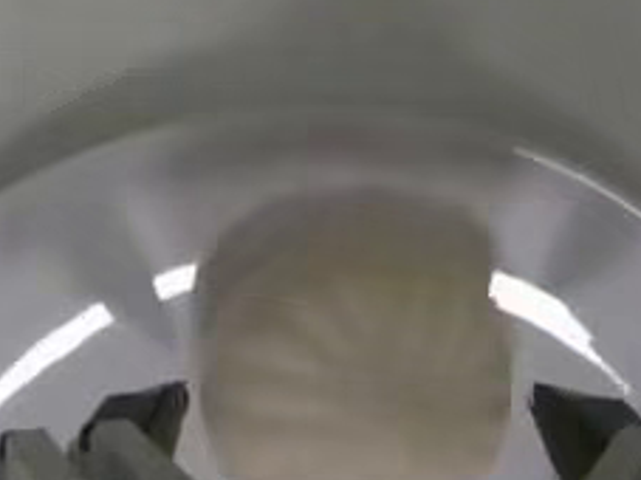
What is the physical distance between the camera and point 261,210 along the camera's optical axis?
0.243 m

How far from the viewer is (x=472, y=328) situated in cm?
25.3

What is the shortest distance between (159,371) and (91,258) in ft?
0.112

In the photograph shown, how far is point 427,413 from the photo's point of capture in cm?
25.2

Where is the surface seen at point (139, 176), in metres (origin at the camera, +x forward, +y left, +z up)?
(0.238, 0.047, 0.017)

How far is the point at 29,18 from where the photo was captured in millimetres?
234

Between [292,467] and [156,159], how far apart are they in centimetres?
8.8

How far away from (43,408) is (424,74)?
133 mm

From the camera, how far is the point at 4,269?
0.234m

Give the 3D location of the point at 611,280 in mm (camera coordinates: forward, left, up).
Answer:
(261, -81, -11)

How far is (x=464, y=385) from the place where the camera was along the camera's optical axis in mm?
253

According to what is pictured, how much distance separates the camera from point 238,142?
9.54 inches

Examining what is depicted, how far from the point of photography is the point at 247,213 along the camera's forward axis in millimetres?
242

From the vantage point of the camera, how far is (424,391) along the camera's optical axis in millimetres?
252

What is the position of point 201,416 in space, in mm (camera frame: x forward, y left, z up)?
(245, 31, -46)

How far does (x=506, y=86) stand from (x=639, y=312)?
74mm

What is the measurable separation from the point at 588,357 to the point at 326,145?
0.094 meters

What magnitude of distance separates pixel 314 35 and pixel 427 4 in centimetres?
3.3
